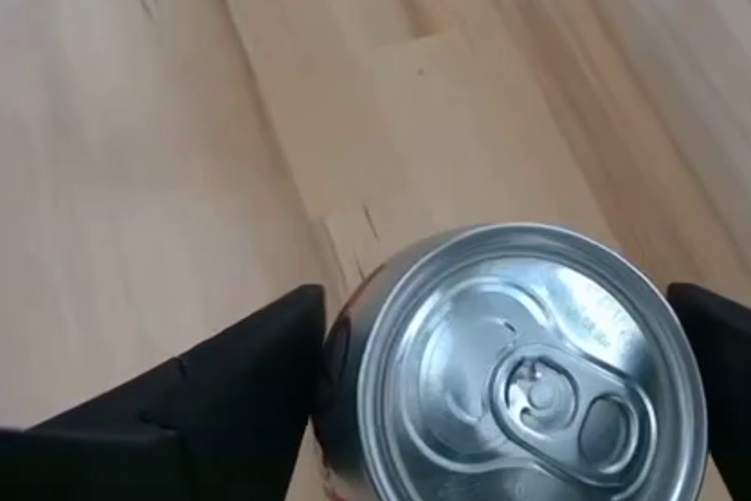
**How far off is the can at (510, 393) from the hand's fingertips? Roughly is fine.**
24mm

